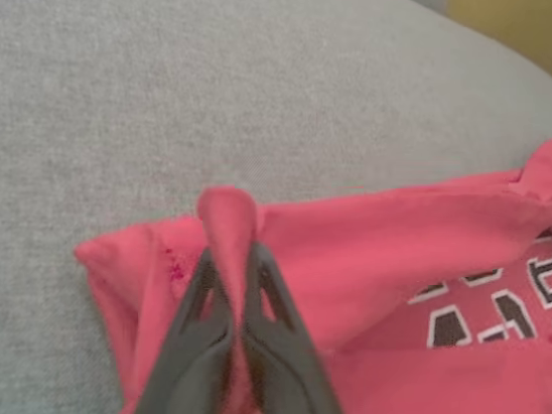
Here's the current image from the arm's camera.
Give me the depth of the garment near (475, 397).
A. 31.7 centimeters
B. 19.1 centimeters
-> B
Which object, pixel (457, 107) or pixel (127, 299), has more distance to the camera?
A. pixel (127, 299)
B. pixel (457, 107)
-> B
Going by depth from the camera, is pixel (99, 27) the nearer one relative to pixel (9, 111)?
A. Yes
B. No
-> B
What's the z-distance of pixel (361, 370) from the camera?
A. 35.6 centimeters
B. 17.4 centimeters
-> B
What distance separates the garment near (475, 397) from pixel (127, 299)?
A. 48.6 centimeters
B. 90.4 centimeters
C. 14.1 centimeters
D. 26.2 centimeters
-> C
